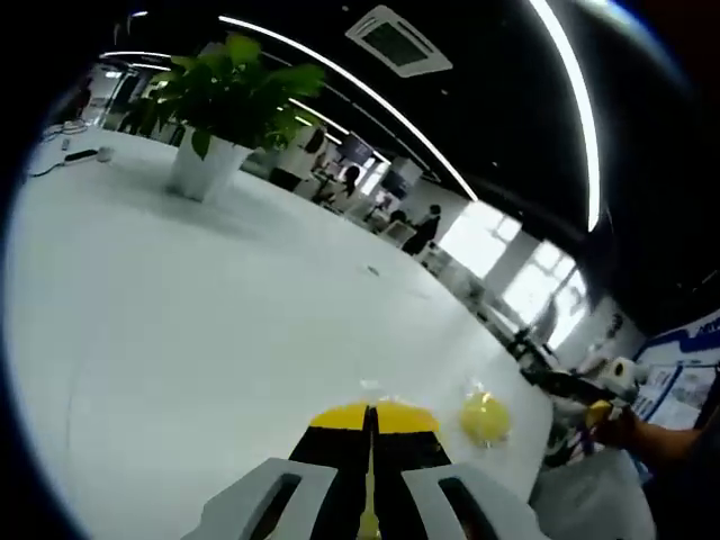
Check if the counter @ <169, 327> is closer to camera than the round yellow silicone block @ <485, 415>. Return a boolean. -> true
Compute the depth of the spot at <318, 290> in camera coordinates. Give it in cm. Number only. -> 34.9
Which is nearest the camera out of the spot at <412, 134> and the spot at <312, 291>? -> spot at <312, 291>
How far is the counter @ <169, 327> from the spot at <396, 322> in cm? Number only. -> 36.5
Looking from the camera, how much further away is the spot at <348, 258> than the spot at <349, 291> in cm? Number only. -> 16.4
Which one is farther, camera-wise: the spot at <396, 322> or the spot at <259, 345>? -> spot at <396, 322>
